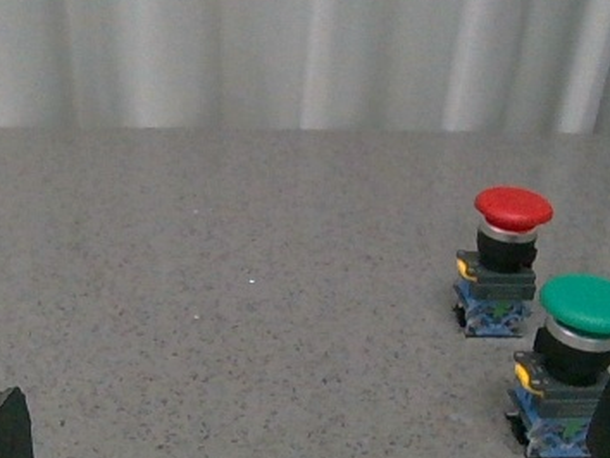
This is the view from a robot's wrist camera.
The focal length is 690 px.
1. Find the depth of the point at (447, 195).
56.0cm
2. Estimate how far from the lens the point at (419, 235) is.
49.3cm
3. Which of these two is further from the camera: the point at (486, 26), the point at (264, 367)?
the point at (486, 26)
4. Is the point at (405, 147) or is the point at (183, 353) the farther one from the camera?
the point at (405, 147)
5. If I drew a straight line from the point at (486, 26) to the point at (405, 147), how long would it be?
13.4cm
